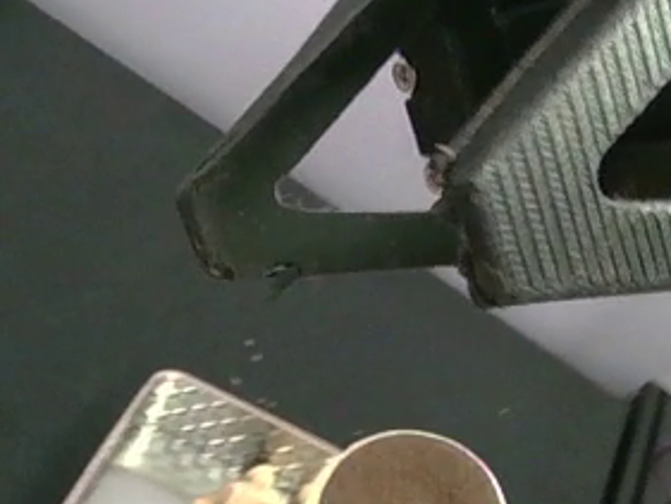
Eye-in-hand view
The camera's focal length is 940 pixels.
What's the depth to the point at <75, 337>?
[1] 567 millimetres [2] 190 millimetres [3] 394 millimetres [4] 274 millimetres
[1]
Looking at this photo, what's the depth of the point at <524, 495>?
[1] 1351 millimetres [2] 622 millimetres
[2]
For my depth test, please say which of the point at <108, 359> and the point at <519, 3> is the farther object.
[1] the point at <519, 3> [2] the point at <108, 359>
[2]
